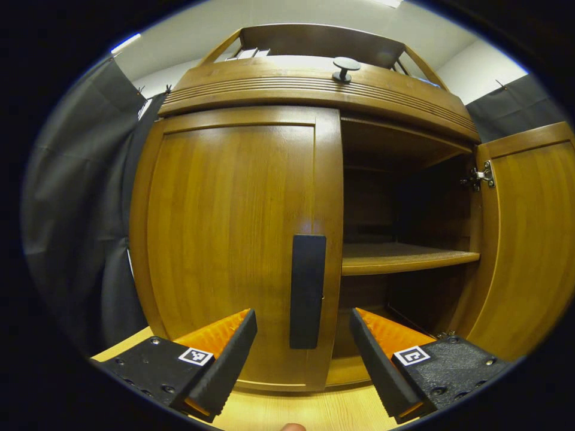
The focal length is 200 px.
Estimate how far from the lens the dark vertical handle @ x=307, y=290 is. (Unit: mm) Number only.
168

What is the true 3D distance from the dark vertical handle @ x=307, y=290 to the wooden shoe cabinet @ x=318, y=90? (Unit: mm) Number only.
272

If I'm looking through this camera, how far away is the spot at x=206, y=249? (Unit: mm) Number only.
199

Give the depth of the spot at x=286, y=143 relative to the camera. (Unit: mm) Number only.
205

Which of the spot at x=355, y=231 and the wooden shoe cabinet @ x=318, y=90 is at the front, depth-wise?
wooden shoe cabinet @ x=318, y=90

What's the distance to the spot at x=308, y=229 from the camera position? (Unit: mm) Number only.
201

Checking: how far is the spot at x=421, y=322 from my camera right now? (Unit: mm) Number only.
326

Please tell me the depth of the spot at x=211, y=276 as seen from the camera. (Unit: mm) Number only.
197

